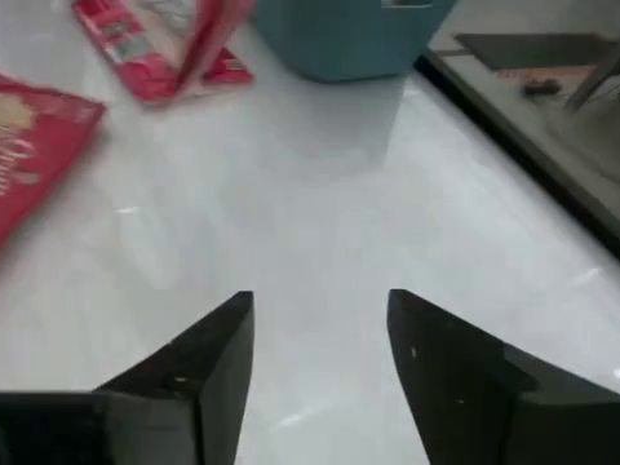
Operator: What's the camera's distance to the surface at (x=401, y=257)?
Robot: Around 28.9 centimeters
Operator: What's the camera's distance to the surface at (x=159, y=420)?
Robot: Around 4.4 centimeters
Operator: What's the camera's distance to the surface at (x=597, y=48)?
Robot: Around 321.1 centimeters
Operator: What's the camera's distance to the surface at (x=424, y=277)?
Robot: Around 28.4 centimeters
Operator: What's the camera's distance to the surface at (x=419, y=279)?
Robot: Around 28.2 centimeters
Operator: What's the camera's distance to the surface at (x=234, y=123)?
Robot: Around 33.1 centimeters
